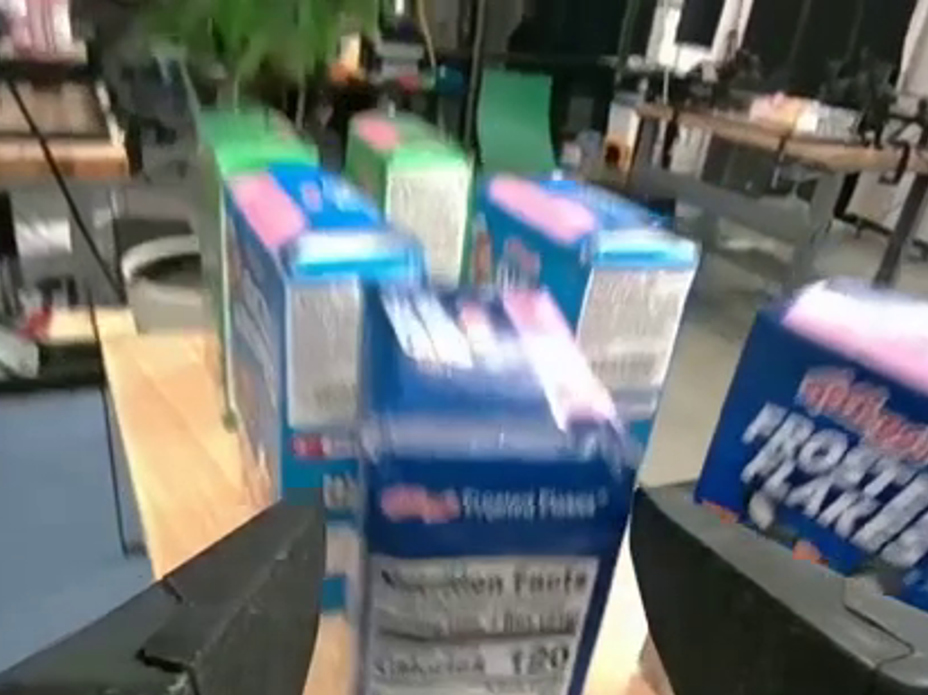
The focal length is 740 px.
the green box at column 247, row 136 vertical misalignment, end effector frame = up 5 centimeters
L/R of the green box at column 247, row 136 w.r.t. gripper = left
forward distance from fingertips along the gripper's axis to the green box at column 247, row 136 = 22 centimeters
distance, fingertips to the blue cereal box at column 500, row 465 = 2 centimeters
